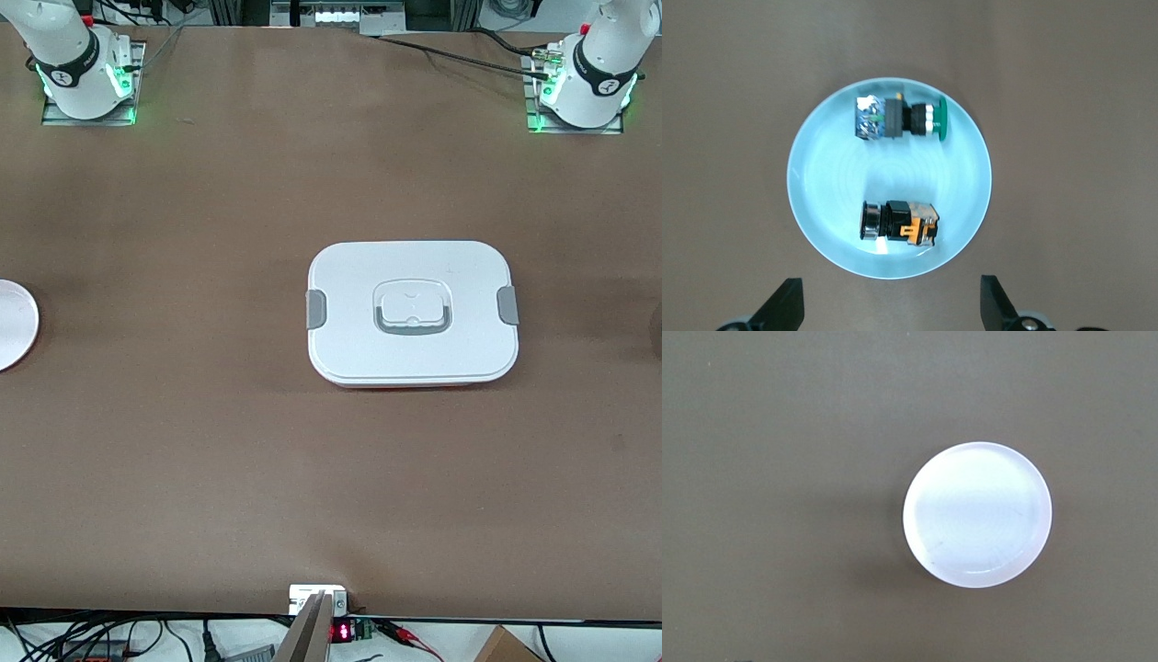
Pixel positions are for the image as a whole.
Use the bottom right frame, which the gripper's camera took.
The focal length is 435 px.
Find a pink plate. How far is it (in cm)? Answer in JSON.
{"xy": [977, 514], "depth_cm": 55.4}
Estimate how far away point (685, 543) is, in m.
0.563
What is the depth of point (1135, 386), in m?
0.525
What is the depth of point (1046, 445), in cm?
54.0
